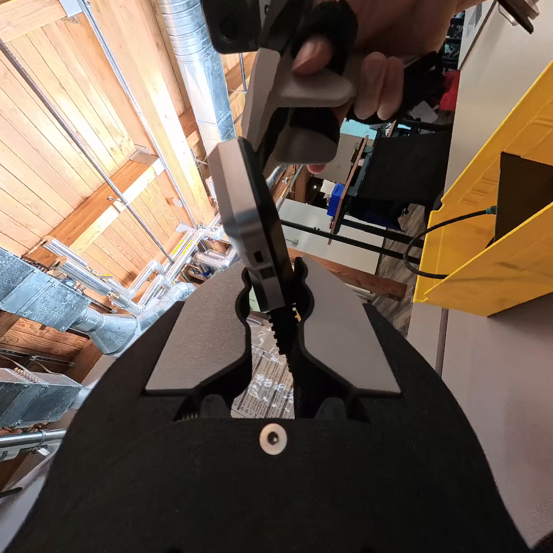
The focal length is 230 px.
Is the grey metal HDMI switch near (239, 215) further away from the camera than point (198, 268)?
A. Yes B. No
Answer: B. No
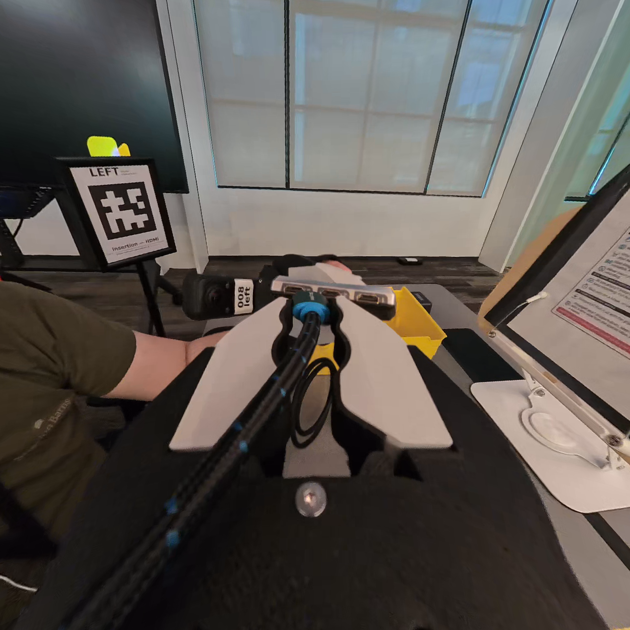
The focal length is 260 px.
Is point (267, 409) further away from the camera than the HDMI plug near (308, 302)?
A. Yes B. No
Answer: B. No
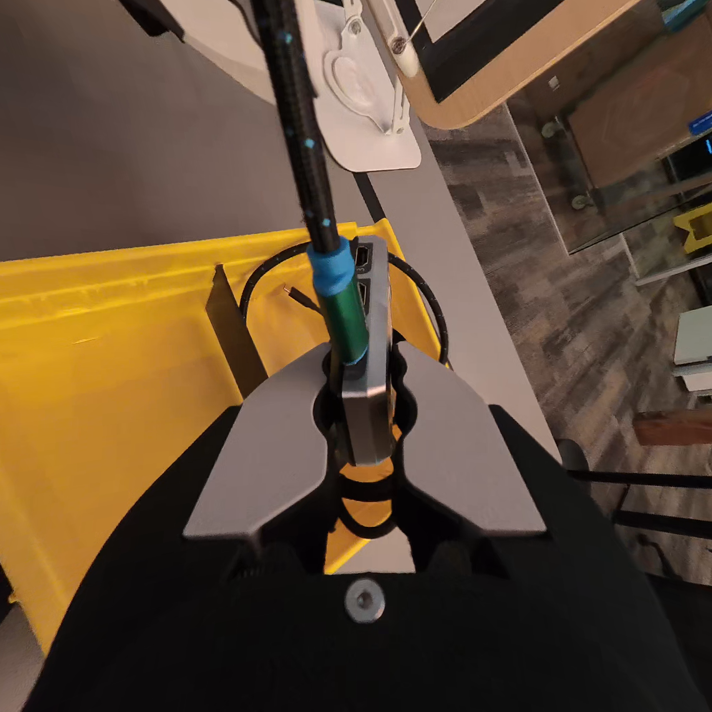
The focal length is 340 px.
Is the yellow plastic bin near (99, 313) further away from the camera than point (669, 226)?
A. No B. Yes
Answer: A. No
